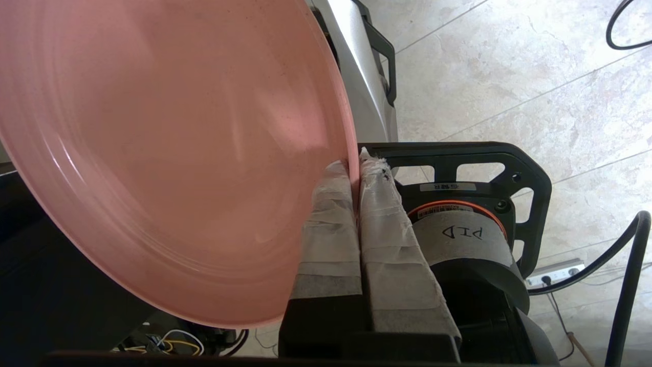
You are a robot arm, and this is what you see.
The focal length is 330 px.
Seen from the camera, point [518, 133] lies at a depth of 103.7 centimetres.
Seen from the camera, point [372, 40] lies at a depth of 78.2 centimetres.
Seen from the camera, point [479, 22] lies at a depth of 89.1 centimetres.
